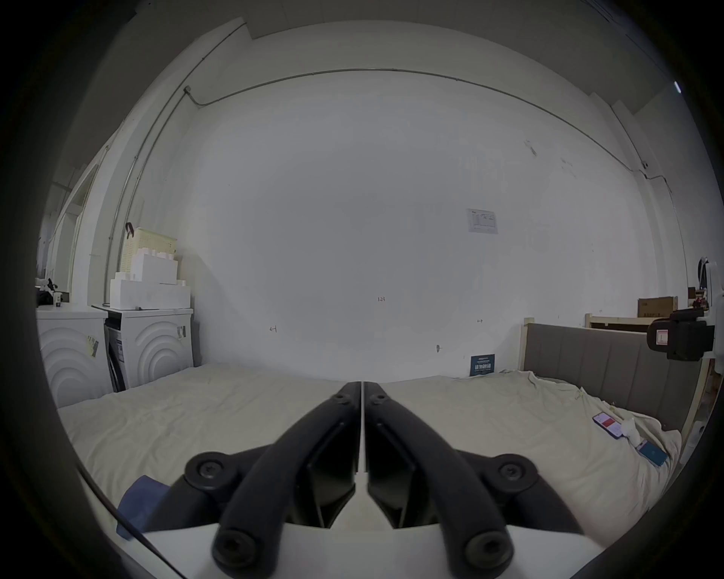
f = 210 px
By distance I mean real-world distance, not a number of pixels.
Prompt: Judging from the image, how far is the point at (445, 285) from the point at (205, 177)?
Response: Approx. 203.5 centimeters

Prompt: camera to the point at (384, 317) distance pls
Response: Approx. 118.9 centimeters

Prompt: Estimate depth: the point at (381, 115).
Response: Approx. 128.6 centimeters

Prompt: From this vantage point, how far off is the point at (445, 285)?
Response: Approx. 118.9 centimeters

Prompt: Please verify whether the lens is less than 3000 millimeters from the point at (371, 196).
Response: Yes

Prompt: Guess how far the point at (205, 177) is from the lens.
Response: Approx. 131.9 centimeters

